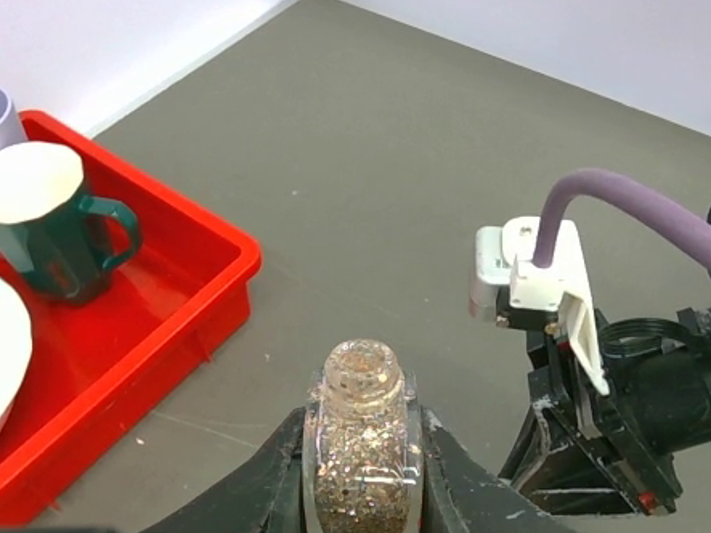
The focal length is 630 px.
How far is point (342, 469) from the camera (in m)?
0.10
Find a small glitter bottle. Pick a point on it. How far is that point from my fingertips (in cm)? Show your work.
Where the fingertips would meet: at (365, 423), depth ≈ 14.9 cm
Small glitter bottle: at (361, 431), depth ≈ 10.4 cm
Ahead = object depth − fingertip depth = 10.4 − 14.9 = -4.5 cm
Right of the fingertips ≈ -0.1 cm
Down from the fingertips ≈ -0.5 cm
Total distance = √(ahead² + right² + down²) = √((-4.5)² + (-0.1)² + (-0.5)²) = 4.5 cm
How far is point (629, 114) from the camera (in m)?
0.67
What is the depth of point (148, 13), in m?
0.67
